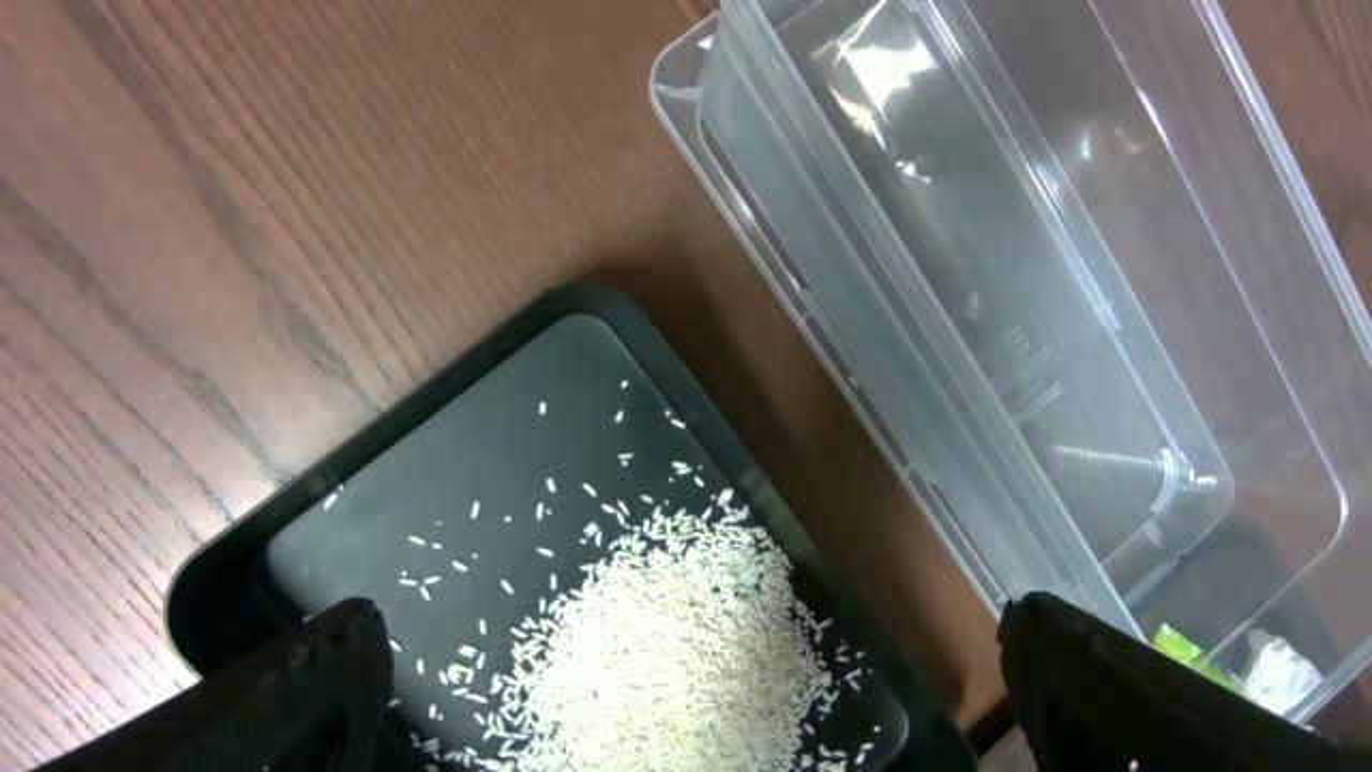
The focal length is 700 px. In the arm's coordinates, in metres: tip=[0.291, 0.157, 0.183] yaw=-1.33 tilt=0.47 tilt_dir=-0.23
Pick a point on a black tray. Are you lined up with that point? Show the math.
Black tray: at (241, 597)
Spot straight below the gripper: (579, 451)
Error right in the image: about -0.128 m
Error up in the image: about -0.054 m
Image right, in the arm's axes = (cos(yaw), sin(yaw)) = (cos(-1.33), sin(-1.33)) = (0.238, -0.971)
Image up, in the arm's axes = (-sin(yaw), cos(yaw)) = (0.971, 0.238)
Move = error right * image right + error up * image up = -0.128 * (0.238, -0.971) + (-0.054) * (0.971, 0.238) = (-0.083, 0.111) m
Goal = tip + move = (0.291, 0.157) + (-0.083, 0.111) = (0.208, 0.268) m
Distance to move = sqrt((-0.083)^2 + 0.111^2) = 0.139 m
Lined up (within 0.02 m)? 0.139 >= 0.02, so no
